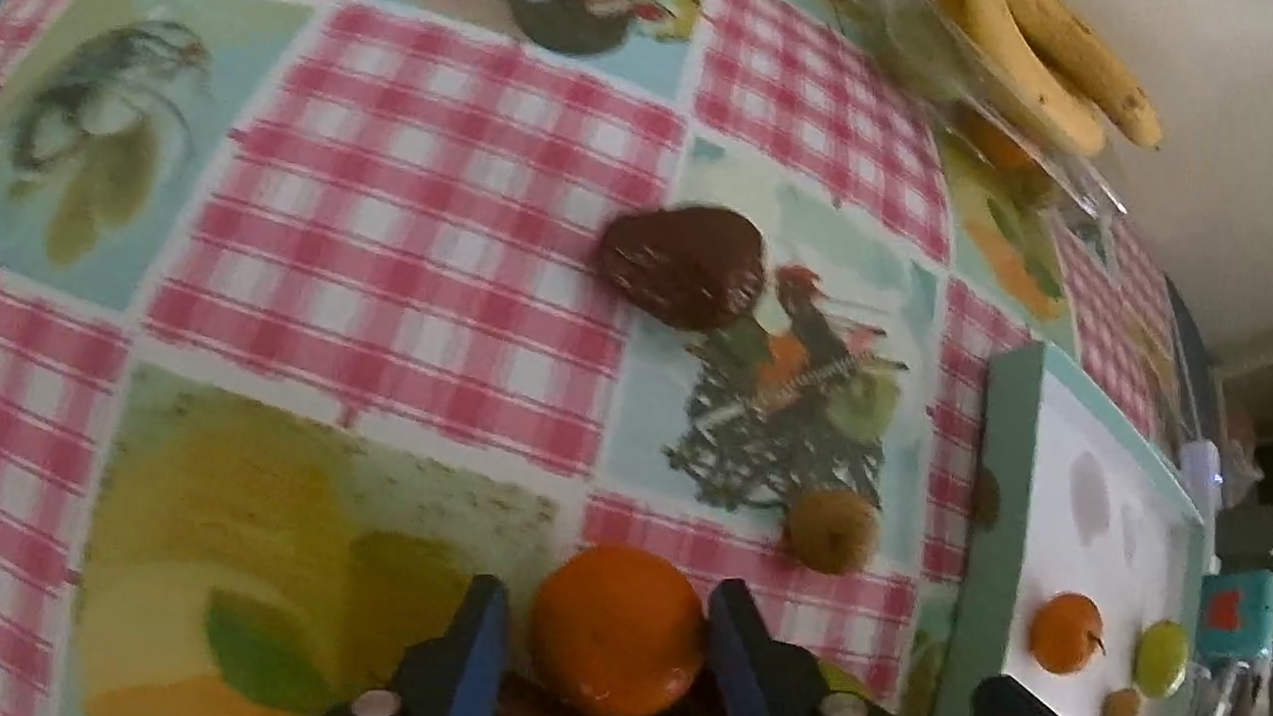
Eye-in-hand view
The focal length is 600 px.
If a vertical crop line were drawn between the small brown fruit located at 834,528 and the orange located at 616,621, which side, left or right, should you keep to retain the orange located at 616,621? Left.
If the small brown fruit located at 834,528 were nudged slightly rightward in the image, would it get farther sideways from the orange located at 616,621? Yes.
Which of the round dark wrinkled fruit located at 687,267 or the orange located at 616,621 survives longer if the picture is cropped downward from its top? The orange.
